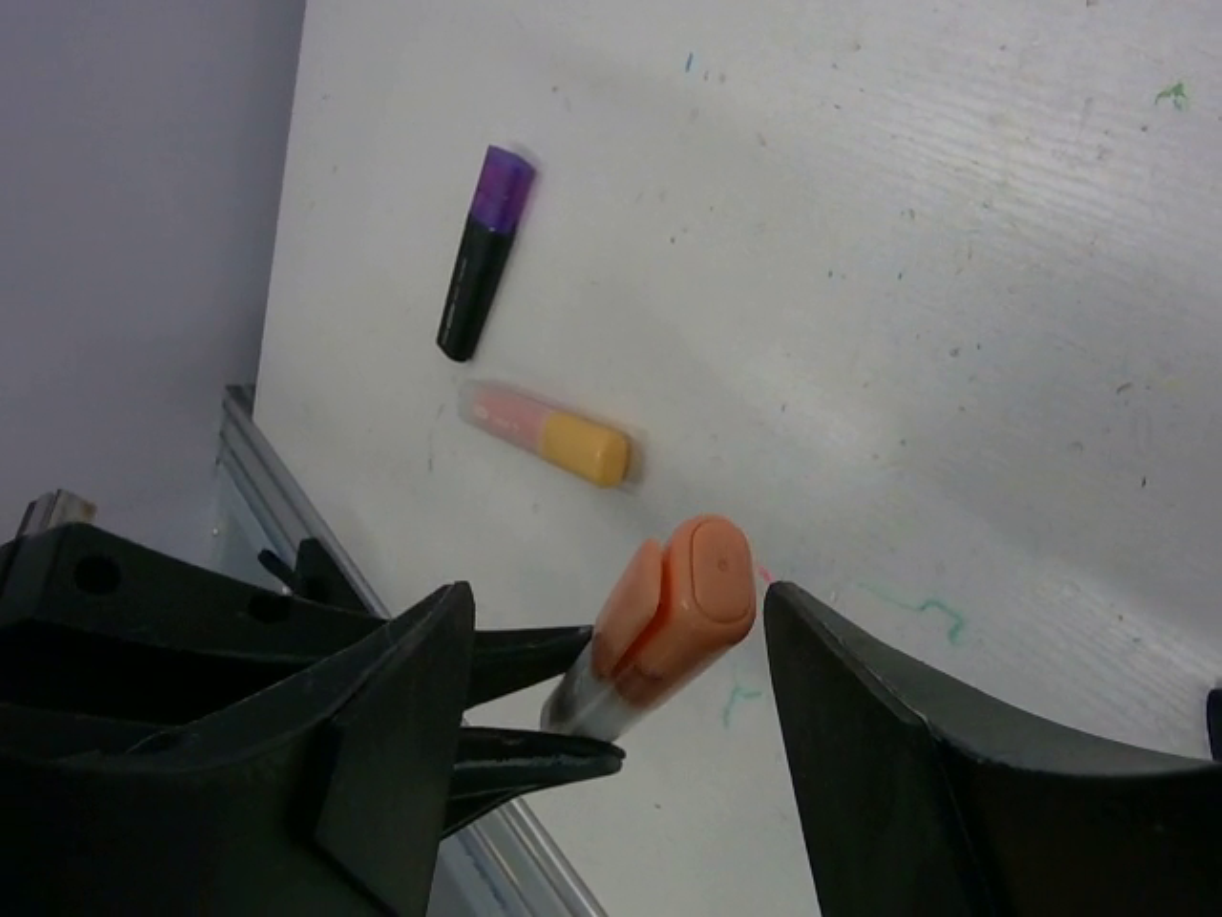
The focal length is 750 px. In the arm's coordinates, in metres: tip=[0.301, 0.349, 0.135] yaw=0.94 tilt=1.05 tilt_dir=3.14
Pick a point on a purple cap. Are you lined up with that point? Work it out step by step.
Purple cap: at (503, 188)
Spot straight below the gripper: (900, 502)
Offset right in the picture ≈ -0.185 m
Offset up in the picture ≈ 0.128 m
Picture right, in the arm's axes = (cos(yaw), sin(yaw)) = (cos(0.94), sin(0.94)) = (0.590, 0.808)
Picture up, in the arm's axes = (-sin(yaw), cos(yaw)) = (-0.808, 0.590)
Move = offset right * picture right + offset up * picture up = -0.185 * (0.590, 0.808) + 0.128 * (-0.808, 0.590) = (-0.213, -0.074) m
Target = tip + move = (0.301, 0.349) + (-0.213, -0.074) = (0.088, 0.275) m
Length of the move = sqrt((-0.213)^2 + (-0.074)^2) = 0.225 m
Lined up (within 0.02 m)? 0.225 >= 0.02, so no
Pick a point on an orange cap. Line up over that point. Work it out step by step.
Orange cap: at (678, 612)
Spot straight below the gripper: (900, 502)
Offset right in the picture ≈ 0.028 m, ignoring height (the point only appears left of the landing spot because of the viewpoint)
Offset up in the picture ≈ -0.002 m
Picture right, in the arm's axes = (cos(yaw), sin(yaw)) = (cos(0.94), sin(0.94)) = (0.590, 0.808)
Picture up, in the arm's axes = (-sin(yaw), cos(yaw)) = (-0.808, 0.590)
Move = offset right * picture right + offset up * picture up = 0.028 * (0.590, 0.808) + (-0.002) * (-0.808, 0.590) = (0.018, 0.021) m
Target = tip + move = (0.301, 0.349) + (0.018, 0.021) = (0.319, 0.370) m
Length of the move = sqrt(0.018^2 + 0.021^2) = 0.028 m
Lined up already (within 0.02 m)? 0.028 >= 0.02, so no
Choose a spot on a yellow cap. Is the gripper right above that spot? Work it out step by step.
Yellow cap: at (550, 432)
Spot straight below the gripper: (900, 502)
Offset right in the picture ≈ -0.150 m
Offset up in the picture ≈ 0.017 m
Picture right, in the arm's axes = (cos(yaw), sin(yaw)) = (cos(0.94), sin(0.94)) = (0.590, 0.808)
Picture up, in the arm's axes = (-sin(yaw), cos(yaw)) = (-0.808, 0.590)
Move = offset right * picture right + offset up * picture up = -0.150 * (0.590, 0.808) + 0.017 * (-0.808, 0.590) = (-0.102, -0.111) m
Target = tip + move = (0.301, 0.349) + (-0.102, -0.111) = (0.199, 0.238) m
Length of the move = sqrt((-0.102)^2 + (-0.111)^2) = 0.151 m
Lined up (within 0.02 m)? 0.151 >= 0.02, so no
